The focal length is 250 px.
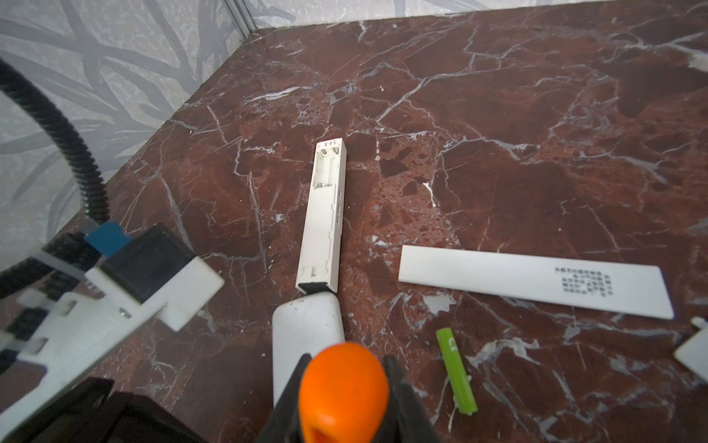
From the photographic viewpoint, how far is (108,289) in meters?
0.112

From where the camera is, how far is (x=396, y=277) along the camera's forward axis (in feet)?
0.653

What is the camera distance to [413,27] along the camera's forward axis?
1.207ft

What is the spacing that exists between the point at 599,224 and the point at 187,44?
2.371 ft

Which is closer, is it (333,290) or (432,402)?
(432,402)

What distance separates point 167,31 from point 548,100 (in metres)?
0.661

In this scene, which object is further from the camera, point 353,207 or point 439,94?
point 439,94

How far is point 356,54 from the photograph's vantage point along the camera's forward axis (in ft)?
1.249

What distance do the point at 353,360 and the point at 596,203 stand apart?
0.220 m

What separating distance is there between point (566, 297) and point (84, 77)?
706mm

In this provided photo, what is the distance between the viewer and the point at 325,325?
18.0cm

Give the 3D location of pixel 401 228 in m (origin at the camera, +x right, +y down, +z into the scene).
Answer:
(0.050, 0.005, 0.218)

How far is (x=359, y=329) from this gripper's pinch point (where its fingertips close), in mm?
99

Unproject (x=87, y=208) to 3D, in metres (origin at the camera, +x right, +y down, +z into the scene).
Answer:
(-0.131, -0.007, 0.127)

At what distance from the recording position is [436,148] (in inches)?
9.76

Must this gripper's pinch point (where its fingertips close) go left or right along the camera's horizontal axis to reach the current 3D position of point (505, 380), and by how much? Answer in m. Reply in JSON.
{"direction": "right", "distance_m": 0.098}

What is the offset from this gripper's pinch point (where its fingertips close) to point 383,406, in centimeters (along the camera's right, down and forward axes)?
(1.1, -0.9, -3.4)

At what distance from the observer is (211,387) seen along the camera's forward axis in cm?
20.0

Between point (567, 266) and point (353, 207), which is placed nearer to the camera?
point (567, 266)

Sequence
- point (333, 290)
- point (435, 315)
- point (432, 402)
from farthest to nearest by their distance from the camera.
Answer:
point (333, 290), point (435, 315), point (432, 402)

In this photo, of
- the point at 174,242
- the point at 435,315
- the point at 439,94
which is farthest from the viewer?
the point at 439,94

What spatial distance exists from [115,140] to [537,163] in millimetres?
675

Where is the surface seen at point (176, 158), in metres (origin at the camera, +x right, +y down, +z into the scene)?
(-0.267, -0.097, 0.394)

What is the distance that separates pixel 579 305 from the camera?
15.2 cm

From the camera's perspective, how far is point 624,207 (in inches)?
6.85

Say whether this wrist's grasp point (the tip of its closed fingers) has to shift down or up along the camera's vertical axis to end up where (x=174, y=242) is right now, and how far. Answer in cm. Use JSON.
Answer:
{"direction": "up", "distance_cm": 4.1}

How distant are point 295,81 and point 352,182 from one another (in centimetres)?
23.5
